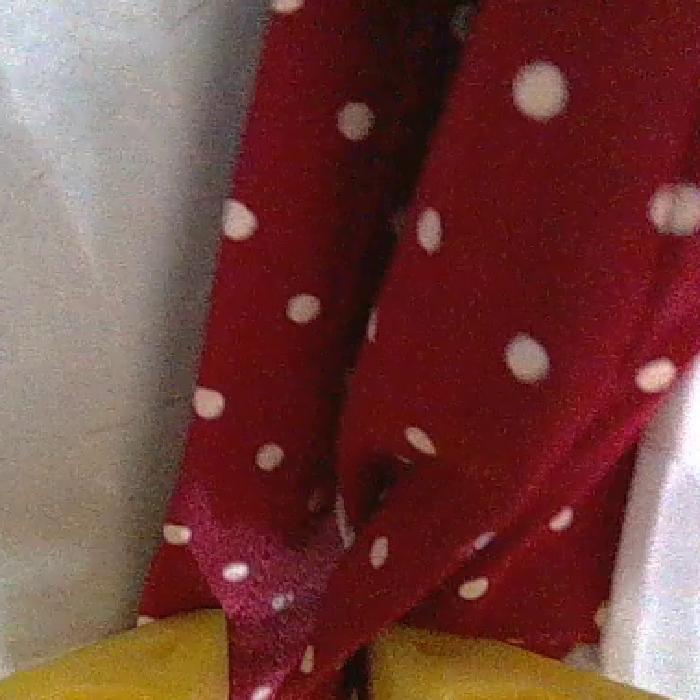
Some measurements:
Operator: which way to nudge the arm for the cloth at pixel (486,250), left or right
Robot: right
